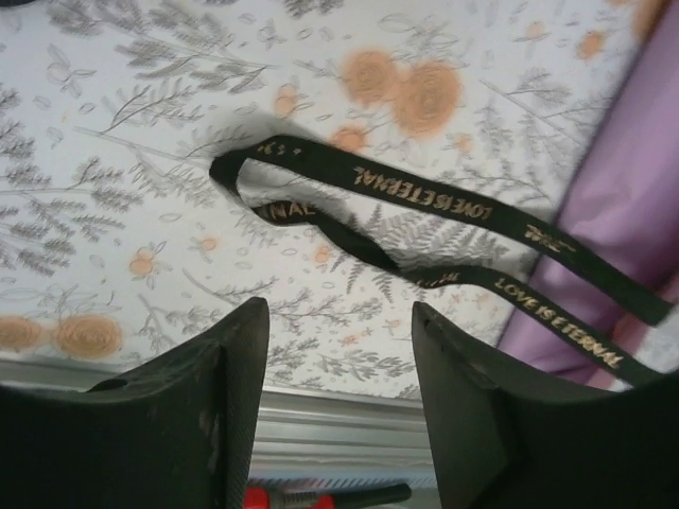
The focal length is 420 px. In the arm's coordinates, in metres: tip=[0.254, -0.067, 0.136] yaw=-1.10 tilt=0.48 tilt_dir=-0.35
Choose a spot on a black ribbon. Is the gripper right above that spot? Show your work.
Black ribbon: at (316, 161)
Spot straight below the gripper: (266, 182)
Gap right in the image ≈ 0.031 m
Gap up in the image ≈ 0.011 m
Image right, in the arm's axes = (cos(yaw), sin(yaw)) = (cos(-1.10), sin(-1.10)) = (0.454, -0.891)
Image up, in the arm's axes = (-sin(yaw), cos(yaw)) = (0.891, 0.454)
Move = gap right × image right + gap up × image up = 0.031 × (0.454, -0.891) + 0.011 × (0.891, 0.454) = (0.024, -0.023) m
Target = tip + move = (0.254, -0.067) + (0.024, -0.023) = (0.278, -0.090) m
Length of the move = √(0.024² + (-0.023)²) = 0.033 m
Lined up (within 0.02 m)? 0.033 ≥ 0.02, so no
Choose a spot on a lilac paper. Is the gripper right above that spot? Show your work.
Lilac paper: at (621, 207)
Spot straight below the gripper: (266, 182)
Gap right in the image ≈ 0.266 m
Gap up in the image ≈ -0.044 m
Image right, in the arm's axes = (cos(yaw), sin(yaw)) = (cos(-1.10), sin(-1.10)) = (0.454, -0.891)
Image up, in the arm's axes = (-sin(yaw), cos(yaw)) = (0.891, 0.454)
Move = gap right × image right + gap up × image up = 0.266 × (0.454, -0.891) + (-0.044) × (0.891, 0.454) = (0.082, -0.257) m
Target = tip + move = (0.254, -0.067) + (0.082, -0.257) = (0.336, -0.324) m
Length of the move = √(0.082² + (-0.257)²) = 0.270 m
Lined up (within 0.02 m)? 0.270 ≥ 0.02, so no
